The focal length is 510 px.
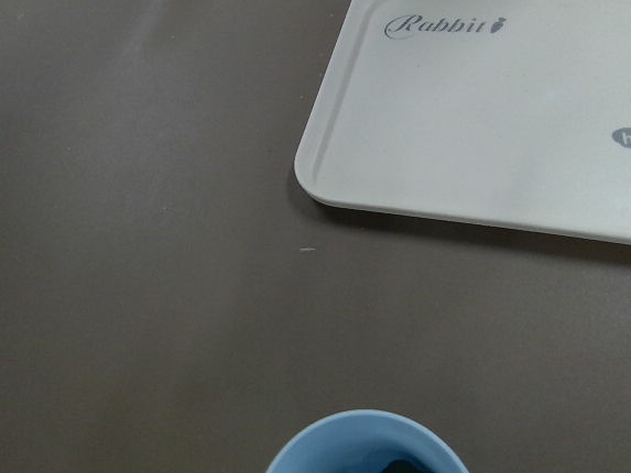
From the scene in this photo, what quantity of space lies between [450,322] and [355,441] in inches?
4.11

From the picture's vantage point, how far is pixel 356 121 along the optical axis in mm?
354

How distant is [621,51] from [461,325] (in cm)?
22.3

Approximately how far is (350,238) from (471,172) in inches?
3.38

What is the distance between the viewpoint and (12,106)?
0.441 m

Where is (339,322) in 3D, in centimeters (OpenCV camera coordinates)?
(1.4, 4.9, 28.5)

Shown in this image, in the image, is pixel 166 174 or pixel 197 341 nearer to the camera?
pixel 197 341

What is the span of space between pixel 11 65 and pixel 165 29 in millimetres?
152

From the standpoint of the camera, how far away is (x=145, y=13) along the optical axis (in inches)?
18.48

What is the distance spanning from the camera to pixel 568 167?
303 millimetres

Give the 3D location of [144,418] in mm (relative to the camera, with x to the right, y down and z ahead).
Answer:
(-94, 100, 280)

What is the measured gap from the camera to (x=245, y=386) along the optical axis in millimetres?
278

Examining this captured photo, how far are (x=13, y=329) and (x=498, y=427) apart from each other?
0.295m

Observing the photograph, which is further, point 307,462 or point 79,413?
point 79,413

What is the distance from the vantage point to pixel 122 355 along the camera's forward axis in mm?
302

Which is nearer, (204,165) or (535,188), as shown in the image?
(535,188)

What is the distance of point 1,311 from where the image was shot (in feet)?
1.099

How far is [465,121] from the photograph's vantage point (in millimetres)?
336

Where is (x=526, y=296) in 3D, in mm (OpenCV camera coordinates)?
(113, 32, 271)

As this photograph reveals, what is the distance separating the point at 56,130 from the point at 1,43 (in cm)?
15.9

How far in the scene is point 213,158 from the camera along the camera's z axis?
36.5 cm

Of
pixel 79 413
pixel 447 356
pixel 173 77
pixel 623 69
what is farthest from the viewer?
pixel 173 77

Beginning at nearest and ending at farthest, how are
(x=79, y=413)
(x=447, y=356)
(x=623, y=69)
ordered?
(x=447, y=356)
(x=79, y=413)
(x=623, y=69)
